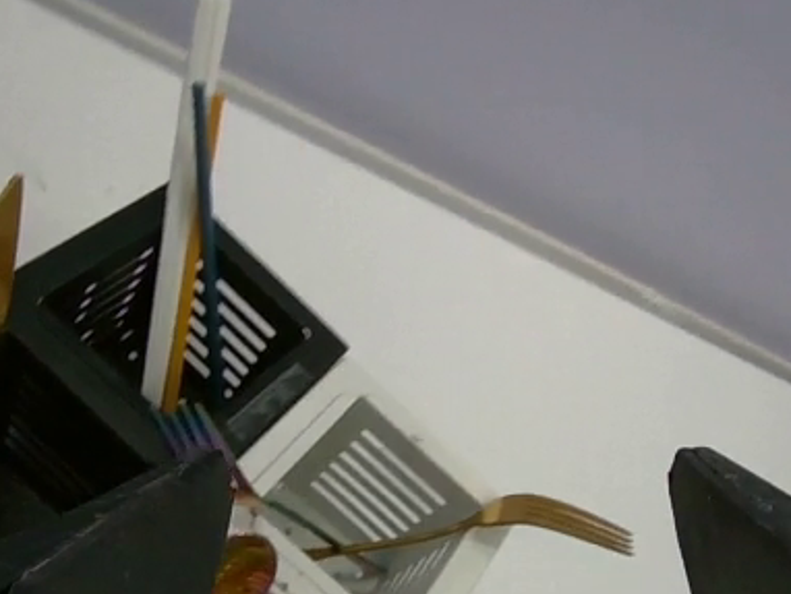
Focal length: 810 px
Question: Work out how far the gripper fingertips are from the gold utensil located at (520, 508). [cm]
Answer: 20.0

